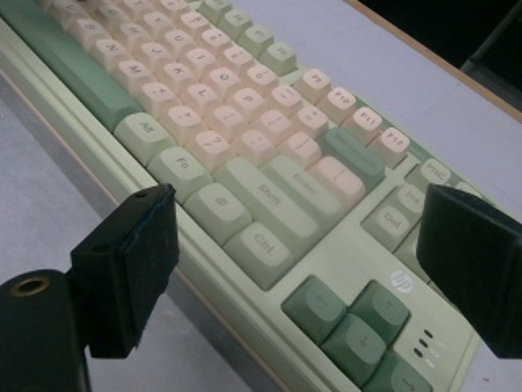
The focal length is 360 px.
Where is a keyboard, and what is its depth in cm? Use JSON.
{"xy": [185, 102], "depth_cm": 17.3}
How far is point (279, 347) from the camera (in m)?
0.119
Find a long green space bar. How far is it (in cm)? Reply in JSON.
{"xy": [106, 98], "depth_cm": 15.4}
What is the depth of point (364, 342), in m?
0.120
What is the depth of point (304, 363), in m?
0.118
